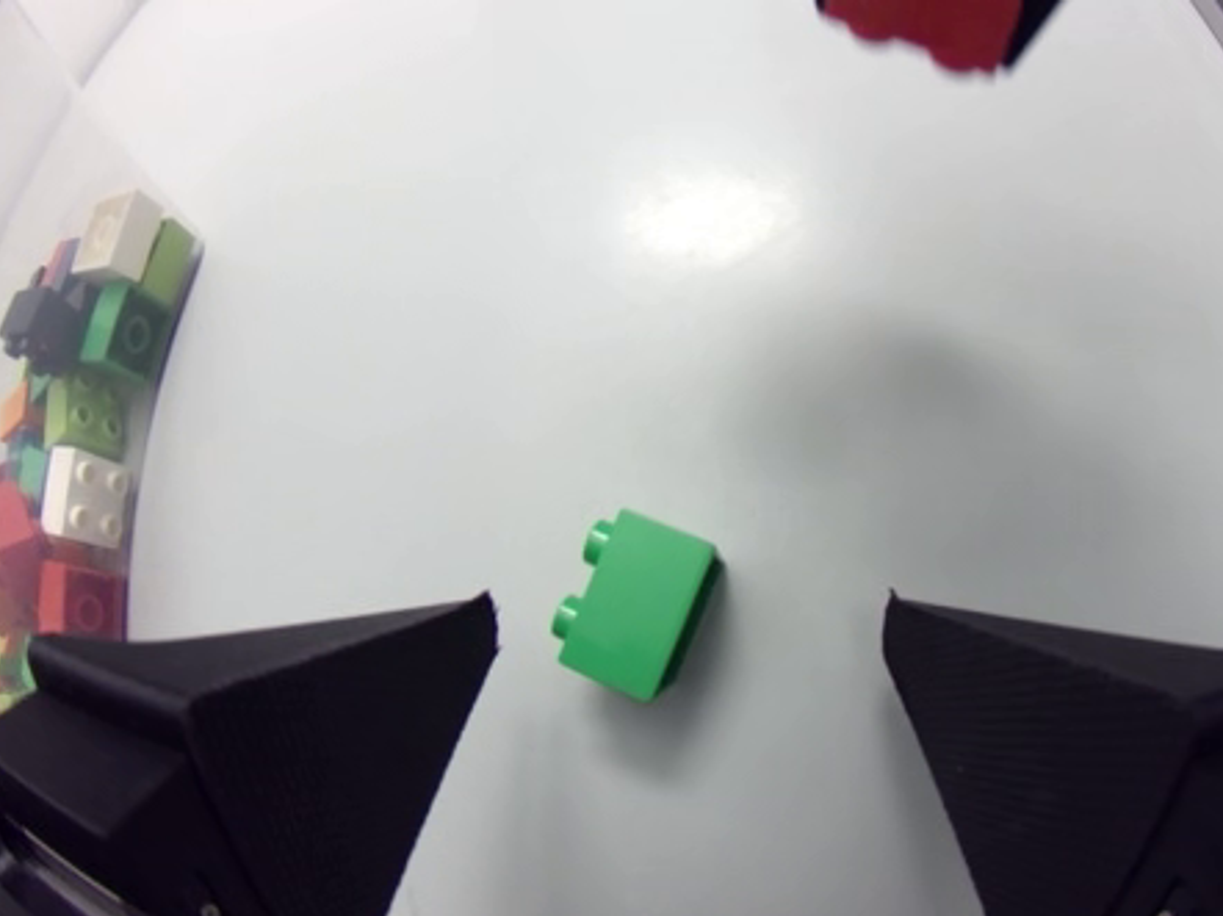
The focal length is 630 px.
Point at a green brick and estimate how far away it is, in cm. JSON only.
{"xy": [623, 624], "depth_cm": 11.0}
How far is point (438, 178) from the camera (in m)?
0.181
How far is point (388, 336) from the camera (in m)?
0.167
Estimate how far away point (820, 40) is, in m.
0.180
